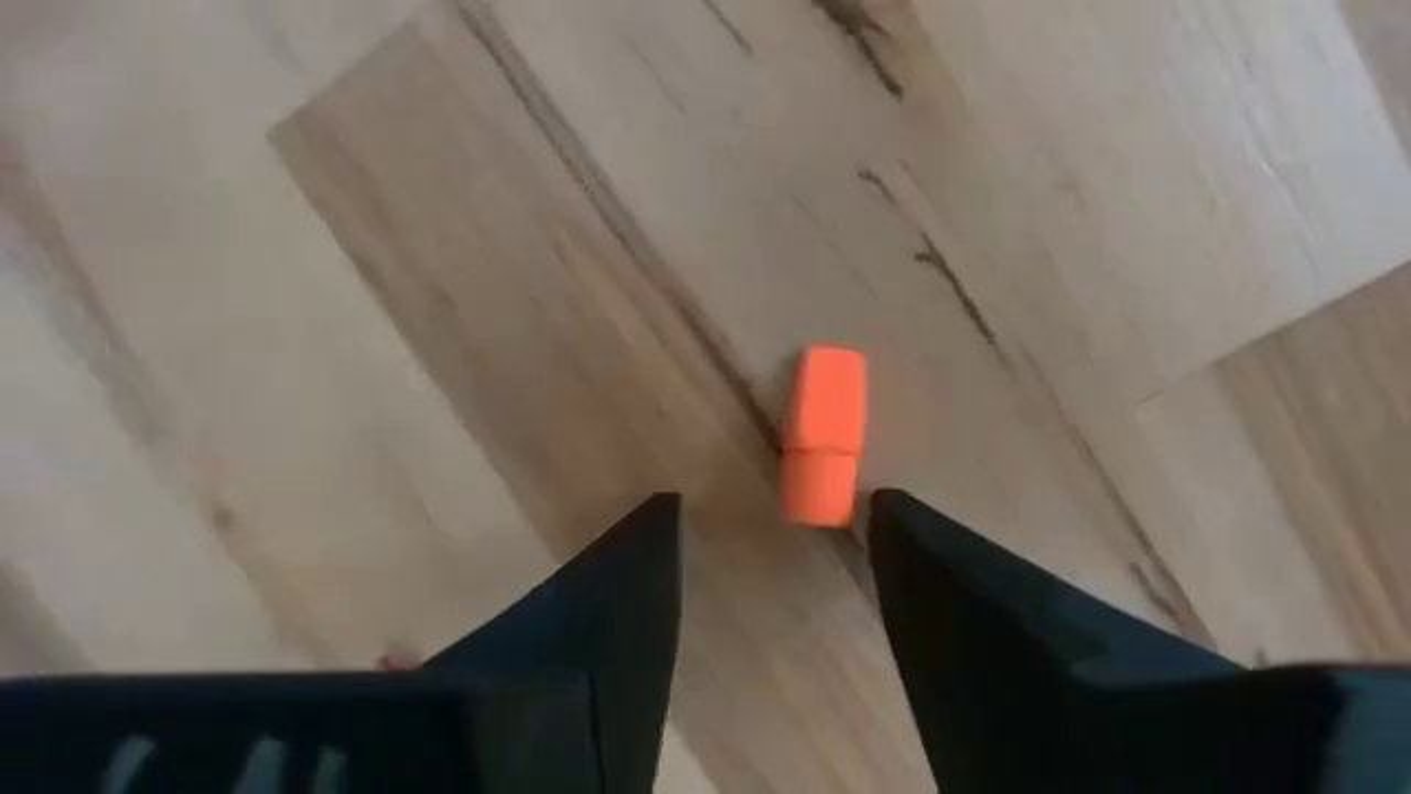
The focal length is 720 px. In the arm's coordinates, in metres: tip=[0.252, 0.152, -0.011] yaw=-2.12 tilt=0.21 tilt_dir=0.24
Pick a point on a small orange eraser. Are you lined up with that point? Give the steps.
Small orange eraser: at (823, 433)
Spot straight below the gripper: (787, 520)
Error right in the image ~ 0.005 m
Error up in the image ~ 0.015 m
Image right, in the arm's axes = (cos(yaw), sin(yaw)) = (cos(-2.12), sin(-2.12)) = (-0.522, -0.853)
Image up, in the arm's axes = (-sin(yaw), cos(yaw)) = (0.853, -0.522)
Move = error right * image right + error up * image up = 0.005 * (-0.522, -0.853) + 0.015 * (0.853, -0.522) = (0.010, -0.012) m
New position = tip + move = (0.252, 0.152) + (0.010, -0.012) = (0.262, 0.140) m
Distance to move = sqrt(0.010**2 + (-0.012)**2) = 0.016 m
Lined up (within 0.02 m)? 0.016 < 0.02, so yes
